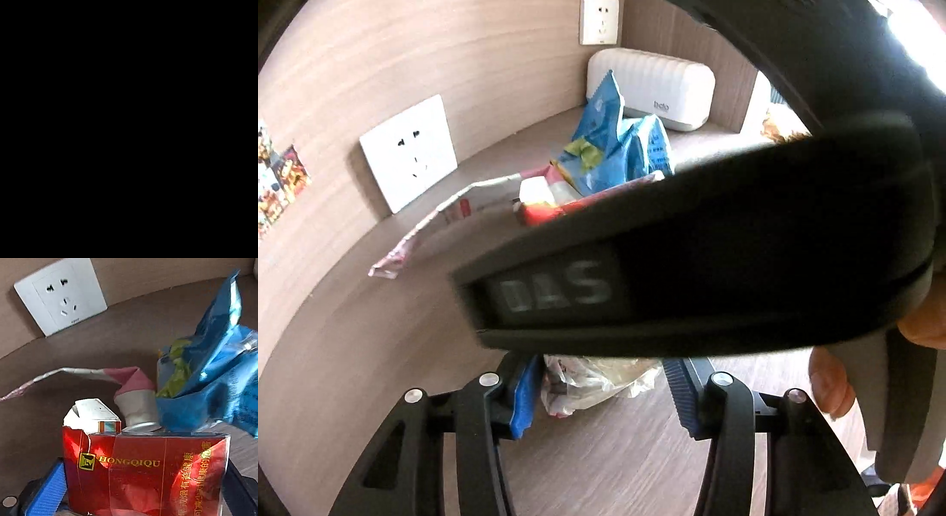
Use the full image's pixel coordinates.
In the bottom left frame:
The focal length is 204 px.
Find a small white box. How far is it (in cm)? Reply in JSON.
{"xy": [93, 414], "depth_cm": 11.2}
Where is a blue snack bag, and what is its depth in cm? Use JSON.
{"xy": [222, 381], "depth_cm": 9.3}
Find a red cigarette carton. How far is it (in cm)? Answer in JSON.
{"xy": [146, 477], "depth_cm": 9.3}
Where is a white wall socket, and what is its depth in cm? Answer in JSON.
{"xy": [61, 292], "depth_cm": 18.5}
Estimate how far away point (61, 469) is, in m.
0.100
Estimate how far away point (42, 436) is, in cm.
16.5
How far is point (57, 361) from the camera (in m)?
0.204
